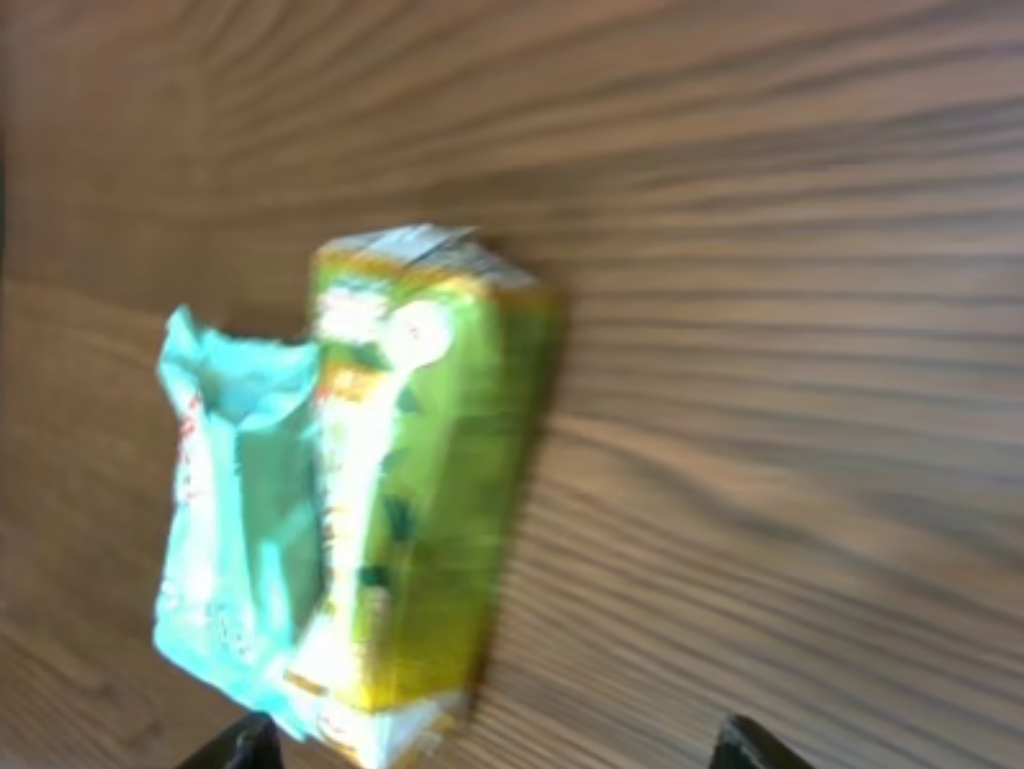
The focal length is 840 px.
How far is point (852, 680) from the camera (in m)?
0.180
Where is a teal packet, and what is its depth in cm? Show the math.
Location: (237, 592)
Endpoints: (236, 700), (240, 340)
Size in the image = sqrt((240 - 236)**2 + (700 - 340)**2) = 360 px
Real size ~ 11.7 cm
Distance = focal length * real size / size in the image = 840 * 11.7 / 360 = 27.3 cm
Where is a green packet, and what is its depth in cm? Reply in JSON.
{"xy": [433, 320], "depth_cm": 18.7}
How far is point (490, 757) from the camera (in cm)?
24.0
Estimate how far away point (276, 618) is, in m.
0.250
